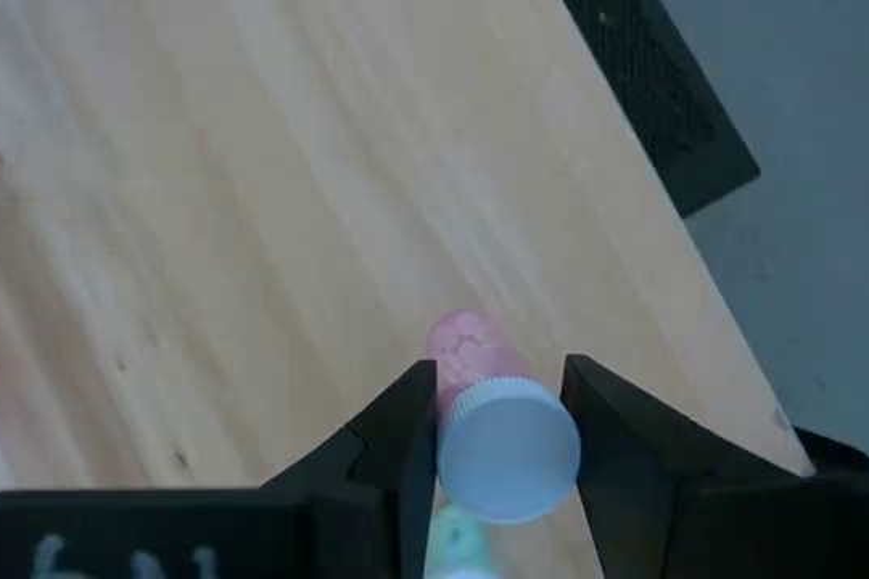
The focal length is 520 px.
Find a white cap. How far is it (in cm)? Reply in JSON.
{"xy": [509, 433], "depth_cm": 8.8}
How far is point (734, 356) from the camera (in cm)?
20.4
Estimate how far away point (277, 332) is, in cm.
20.1
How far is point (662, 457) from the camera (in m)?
0.065
